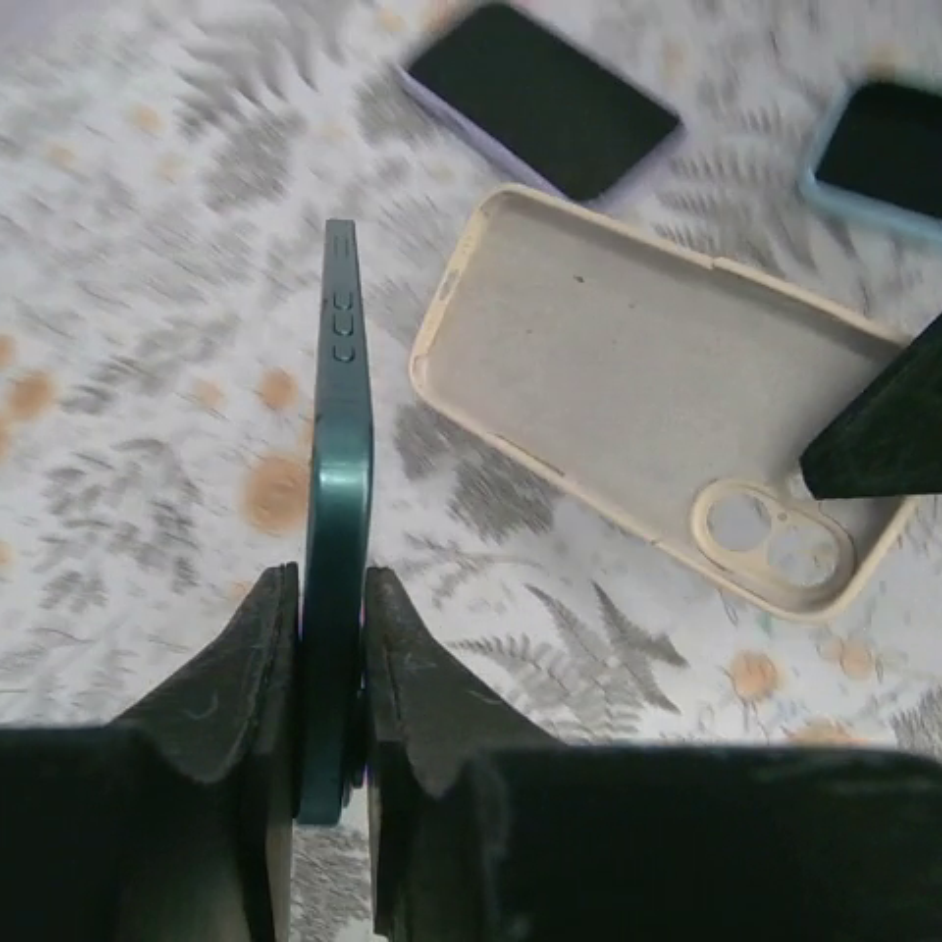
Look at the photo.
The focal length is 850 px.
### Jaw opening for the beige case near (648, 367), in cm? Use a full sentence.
The true width of the beige case near (648, 367) is 7.9 centimeters.

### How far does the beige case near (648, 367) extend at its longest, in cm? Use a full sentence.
End to end, the beige case near (648, 367) spans about 15.5 centimeters.

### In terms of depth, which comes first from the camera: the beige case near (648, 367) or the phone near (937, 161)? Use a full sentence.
Of the beige case near (648, 367) and the phone near (937, 161), the one in front from the camera's view is the beige case.

